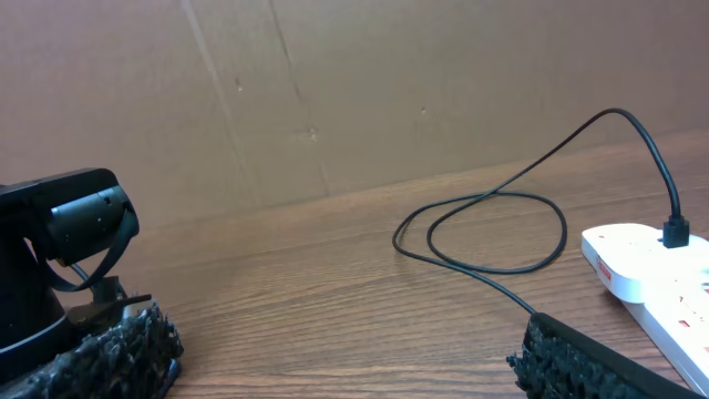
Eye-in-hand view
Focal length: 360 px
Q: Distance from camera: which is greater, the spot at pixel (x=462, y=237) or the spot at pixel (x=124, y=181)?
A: That's the spot at pixel (x=124, y=181).
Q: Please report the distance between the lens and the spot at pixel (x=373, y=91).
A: Around 0.577 m.
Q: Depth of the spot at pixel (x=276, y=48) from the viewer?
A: Approximately 0.571 m.
